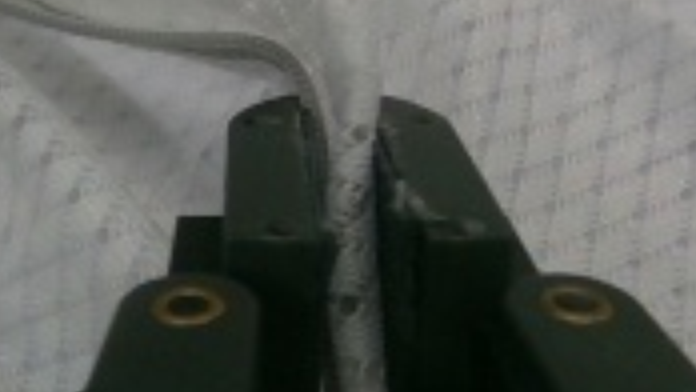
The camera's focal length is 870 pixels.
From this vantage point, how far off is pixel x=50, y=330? Roughly 97 mm.
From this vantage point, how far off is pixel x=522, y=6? Roughly 138 mm.
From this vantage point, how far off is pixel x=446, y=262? Roughly 76 mm.
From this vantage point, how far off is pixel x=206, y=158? Roughly 114 mm.
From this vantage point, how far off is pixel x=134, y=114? Roughly 119 mm.
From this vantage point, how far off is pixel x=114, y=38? Roughly 127 mm.
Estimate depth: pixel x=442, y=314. Roughly 78 mm.
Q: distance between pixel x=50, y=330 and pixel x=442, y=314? Roughly 46 mm.
